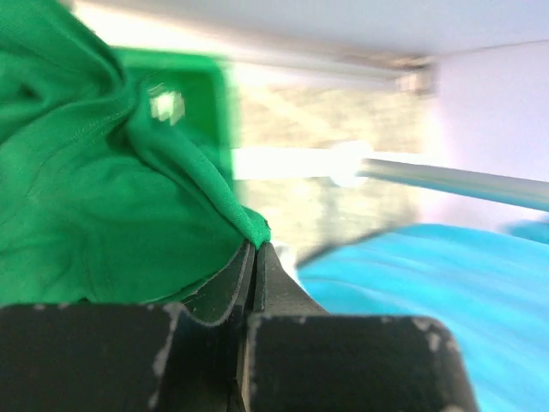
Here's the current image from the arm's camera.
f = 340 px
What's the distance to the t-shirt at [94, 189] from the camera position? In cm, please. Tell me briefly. 19.0 cm.
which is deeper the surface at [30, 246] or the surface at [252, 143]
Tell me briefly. That's the surface at [252, 143].
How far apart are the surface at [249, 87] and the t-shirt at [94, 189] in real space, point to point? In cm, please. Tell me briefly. roughly 18.9 cm
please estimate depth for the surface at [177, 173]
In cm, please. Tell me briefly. That's 19.5 cm.
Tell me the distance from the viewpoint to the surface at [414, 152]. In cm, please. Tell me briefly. Around 54.8 cm.
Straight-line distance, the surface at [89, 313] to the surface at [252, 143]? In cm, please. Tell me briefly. Straight line: 30.9 cm.
